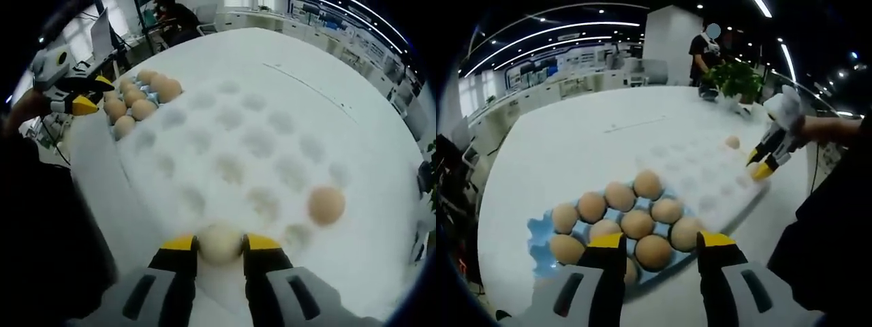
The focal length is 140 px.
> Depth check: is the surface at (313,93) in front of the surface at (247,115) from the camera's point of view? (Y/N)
N
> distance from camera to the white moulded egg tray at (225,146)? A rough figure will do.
164 mm
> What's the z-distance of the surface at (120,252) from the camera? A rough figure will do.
140 mm
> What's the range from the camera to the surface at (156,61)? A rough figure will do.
385 mm
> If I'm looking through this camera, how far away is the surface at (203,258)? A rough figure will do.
108 mm
